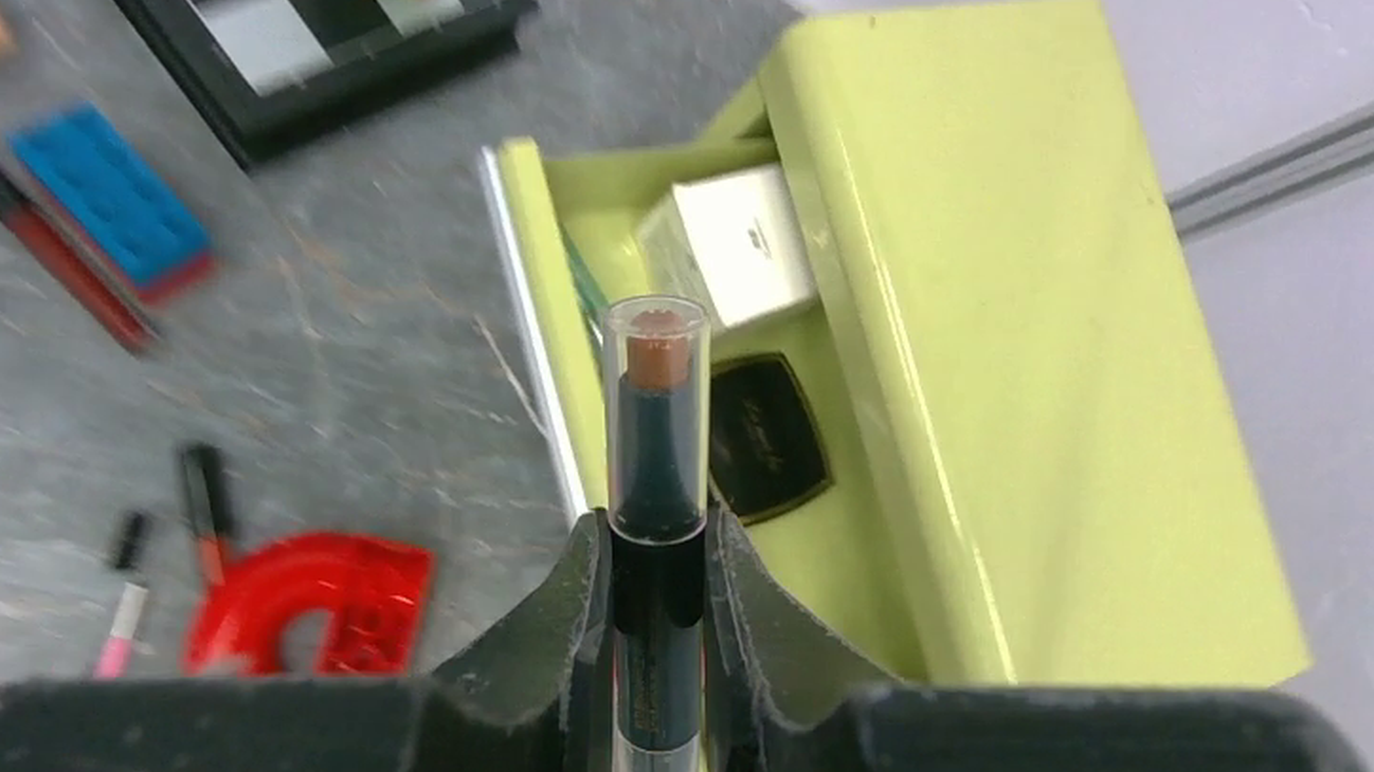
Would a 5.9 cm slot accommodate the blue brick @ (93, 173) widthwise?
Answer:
Yep.
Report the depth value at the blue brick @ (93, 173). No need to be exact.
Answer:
Its depth is about 30 cm.
